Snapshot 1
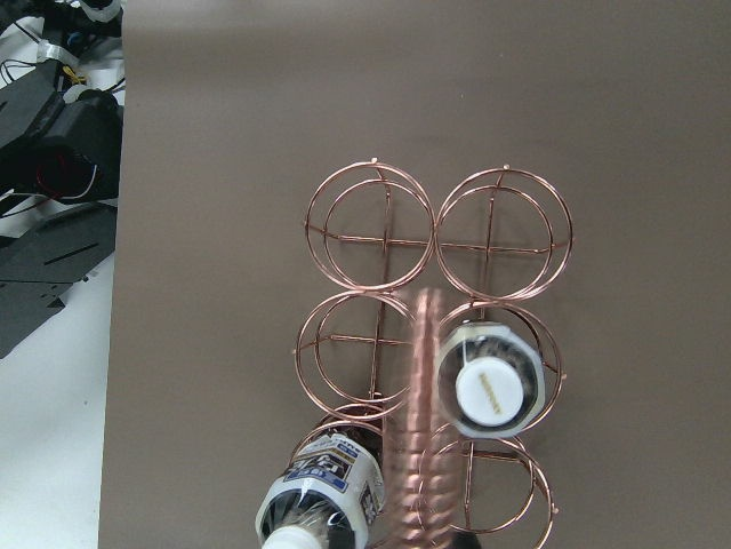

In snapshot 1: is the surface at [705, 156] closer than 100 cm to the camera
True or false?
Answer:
True.
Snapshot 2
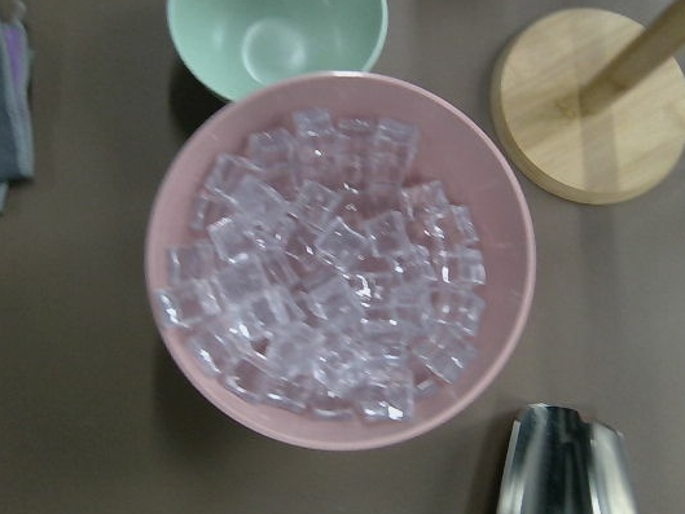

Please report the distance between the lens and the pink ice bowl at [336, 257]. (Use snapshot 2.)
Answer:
The depth is 35.8 cm.
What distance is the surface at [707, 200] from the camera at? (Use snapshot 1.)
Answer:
It's roughly 43.6 cm from the lens.
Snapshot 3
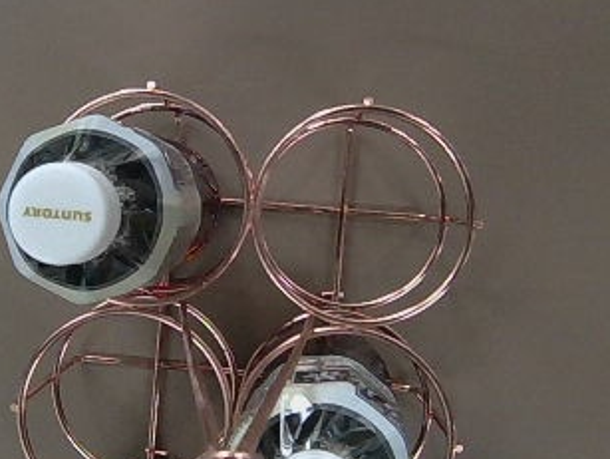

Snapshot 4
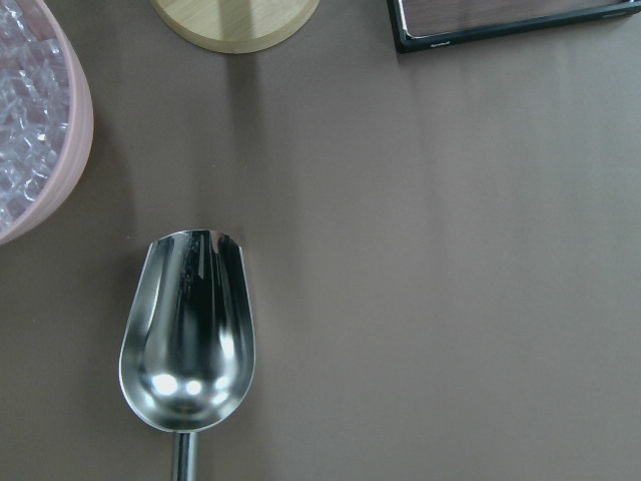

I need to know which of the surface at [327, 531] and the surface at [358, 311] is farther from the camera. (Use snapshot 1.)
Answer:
That's the surface at [358, 311].
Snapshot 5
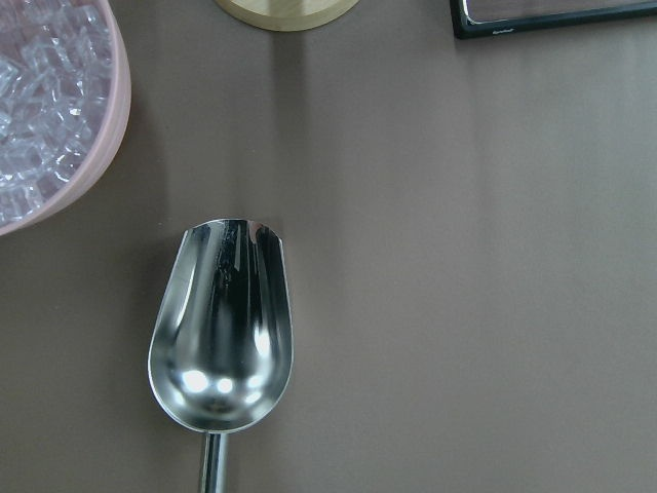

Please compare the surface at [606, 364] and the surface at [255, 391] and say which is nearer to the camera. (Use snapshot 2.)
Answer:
Should be the surface at [255, 391].
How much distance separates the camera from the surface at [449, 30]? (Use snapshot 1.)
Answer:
It's roughly 46.6 cm from the lens.
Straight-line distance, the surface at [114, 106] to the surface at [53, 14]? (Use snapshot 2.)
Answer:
Looks like 8.3 cm.
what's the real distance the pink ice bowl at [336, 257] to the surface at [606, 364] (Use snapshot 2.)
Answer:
My estimate is 20.9 cm.
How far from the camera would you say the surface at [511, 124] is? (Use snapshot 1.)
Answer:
Depth: 45.7 cm.
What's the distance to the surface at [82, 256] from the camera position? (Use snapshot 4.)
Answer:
Depth: 37.7 cm.
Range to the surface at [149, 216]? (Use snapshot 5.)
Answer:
It's roughly 36.4 cm from the lens.
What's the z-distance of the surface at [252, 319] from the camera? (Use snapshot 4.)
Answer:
Roughly 38.4 cm.
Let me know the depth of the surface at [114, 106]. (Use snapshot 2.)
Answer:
Close to 41.8 cm.
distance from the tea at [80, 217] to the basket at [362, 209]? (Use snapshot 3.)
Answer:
That's roughly 23.7 cm.
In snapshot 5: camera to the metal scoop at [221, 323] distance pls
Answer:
Roughly 33.8 cm from the viewpoint.
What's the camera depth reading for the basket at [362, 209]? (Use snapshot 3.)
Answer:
Estimated at 47.6 cm.
